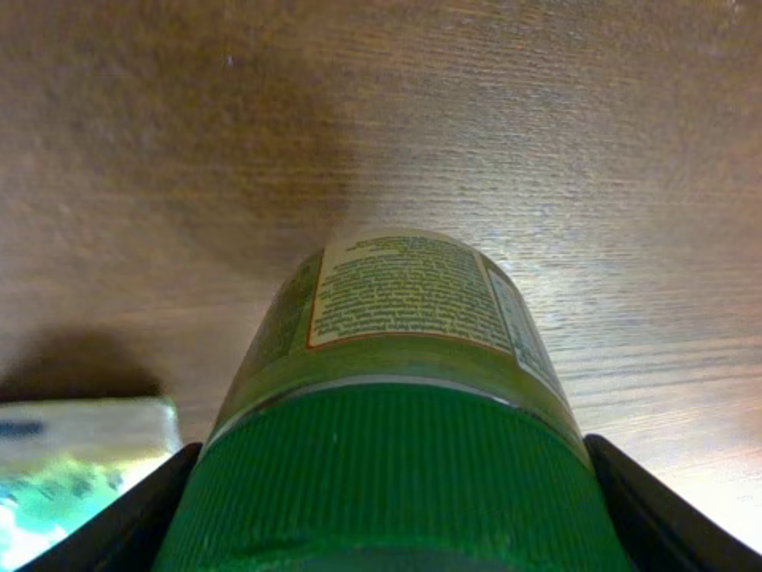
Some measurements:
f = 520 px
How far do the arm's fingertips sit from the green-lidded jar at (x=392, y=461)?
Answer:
Approx. 4.2 cm.
